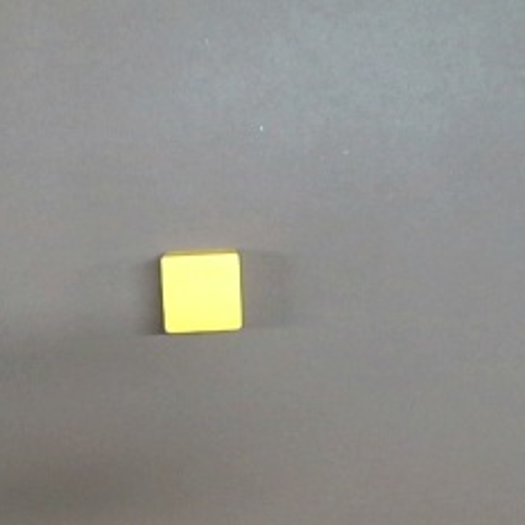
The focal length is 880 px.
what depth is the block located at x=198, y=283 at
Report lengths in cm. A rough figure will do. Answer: That's 57 cm.
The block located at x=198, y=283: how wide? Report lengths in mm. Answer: Maybe 50 mm.
